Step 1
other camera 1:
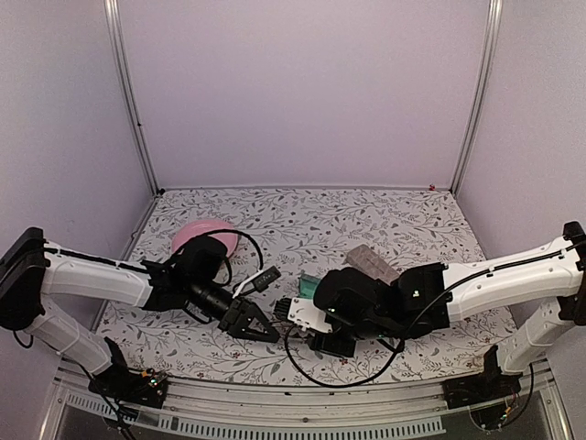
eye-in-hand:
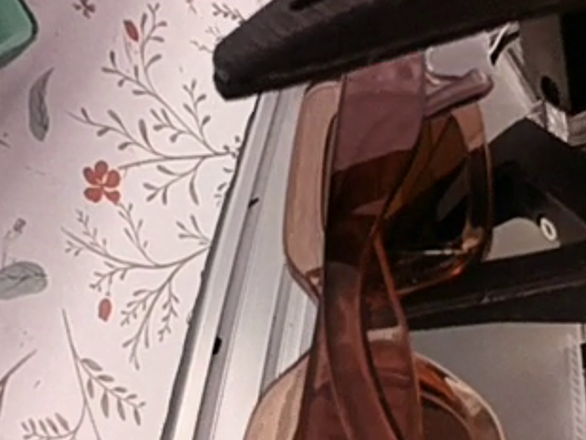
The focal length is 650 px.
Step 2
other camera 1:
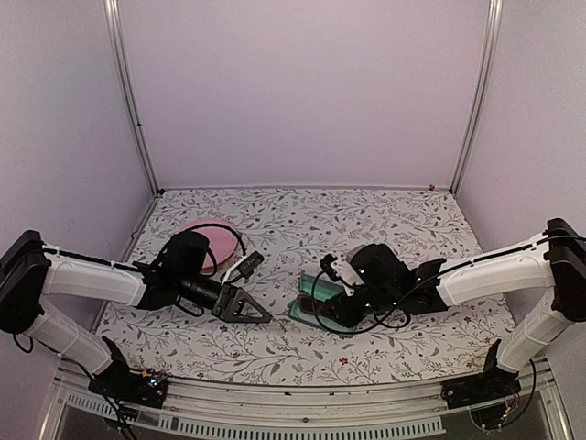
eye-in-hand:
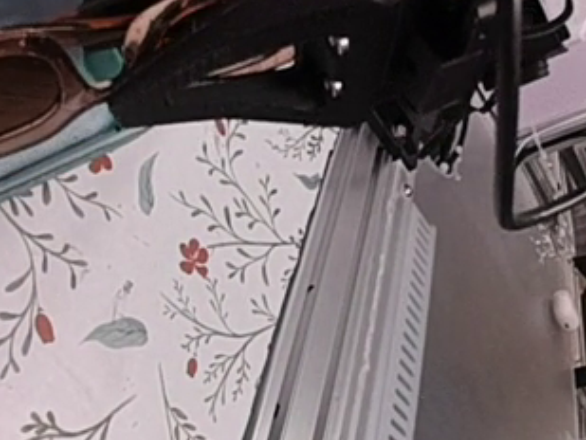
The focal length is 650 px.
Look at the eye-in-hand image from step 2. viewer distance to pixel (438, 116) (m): 0.210
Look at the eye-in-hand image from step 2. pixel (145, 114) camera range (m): 0.173
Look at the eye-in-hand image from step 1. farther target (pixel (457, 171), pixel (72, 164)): pixel (72, 164)
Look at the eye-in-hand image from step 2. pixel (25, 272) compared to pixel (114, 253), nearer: pixel (25, 272)
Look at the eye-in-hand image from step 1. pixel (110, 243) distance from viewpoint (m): 0.236
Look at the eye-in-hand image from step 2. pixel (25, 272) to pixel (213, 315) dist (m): 0.093
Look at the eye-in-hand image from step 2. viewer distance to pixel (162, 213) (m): 0.275
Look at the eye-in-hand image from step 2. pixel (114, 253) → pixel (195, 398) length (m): 0.067
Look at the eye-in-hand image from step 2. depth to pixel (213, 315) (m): 0.279
